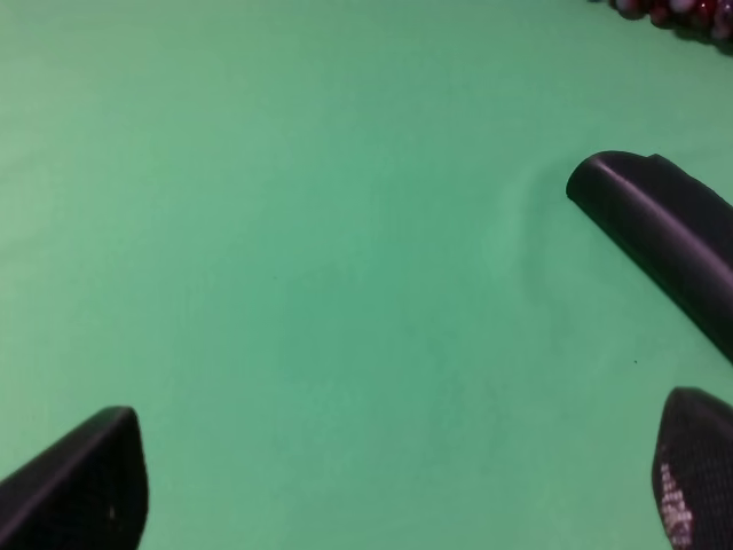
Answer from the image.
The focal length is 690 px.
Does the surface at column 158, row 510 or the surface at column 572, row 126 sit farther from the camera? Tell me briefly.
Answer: Farther: the surface at column 572, row 126
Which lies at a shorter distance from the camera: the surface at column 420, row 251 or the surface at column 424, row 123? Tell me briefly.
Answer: It looks like the surface at column 420, row 251 is nearer.
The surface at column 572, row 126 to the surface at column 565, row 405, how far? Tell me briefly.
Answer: I'd say 182 millimeters.
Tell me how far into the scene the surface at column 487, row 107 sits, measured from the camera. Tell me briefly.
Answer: Somewhere near 421 millimeters.
